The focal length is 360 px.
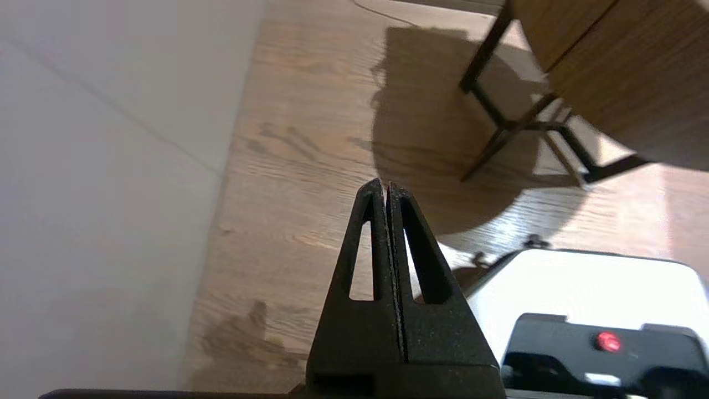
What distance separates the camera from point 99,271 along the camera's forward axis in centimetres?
45.2

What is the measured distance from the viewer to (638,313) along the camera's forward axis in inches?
20.62

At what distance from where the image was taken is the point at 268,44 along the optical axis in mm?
957

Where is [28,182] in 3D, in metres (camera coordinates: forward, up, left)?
(0.315, 0.017, 0.285)

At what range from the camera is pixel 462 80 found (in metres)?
0.89

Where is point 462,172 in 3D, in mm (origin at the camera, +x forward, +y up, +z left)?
(881, 72, -265)

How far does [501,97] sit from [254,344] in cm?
86.1

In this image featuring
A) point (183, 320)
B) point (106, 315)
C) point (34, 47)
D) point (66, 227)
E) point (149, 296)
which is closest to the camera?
point (34, 47)

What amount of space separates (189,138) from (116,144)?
222 mm

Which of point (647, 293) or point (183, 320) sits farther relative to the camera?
point (183, 320)

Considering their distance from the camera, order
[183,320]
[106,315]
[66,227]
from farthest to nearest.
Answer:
[183,320]
[106,315]
[66,227]

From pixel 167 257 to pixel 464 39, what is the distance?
0.88 metres

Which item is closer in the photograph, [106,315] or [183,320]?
[106,315]

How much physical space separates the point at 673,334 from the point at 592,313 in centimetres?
11.7

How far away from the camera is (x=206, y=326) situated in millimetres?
846

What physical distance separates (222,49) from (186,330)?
2.079ft

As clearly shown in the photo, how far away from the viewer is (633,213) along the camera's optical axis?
85.9 centimetres

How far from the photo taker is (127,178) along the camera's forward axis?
474 millimetres

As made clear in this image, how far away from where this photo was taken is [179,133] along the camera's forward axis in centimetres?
60.9

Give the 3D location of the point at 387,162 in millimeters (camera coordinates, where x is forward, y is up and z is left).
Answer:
(890, 96, -82)

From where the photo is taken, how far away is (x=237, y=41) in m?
0.81

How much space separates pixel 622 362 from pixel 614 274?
125 millimetres

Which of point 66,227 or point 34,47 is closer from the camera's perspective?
point 34,47
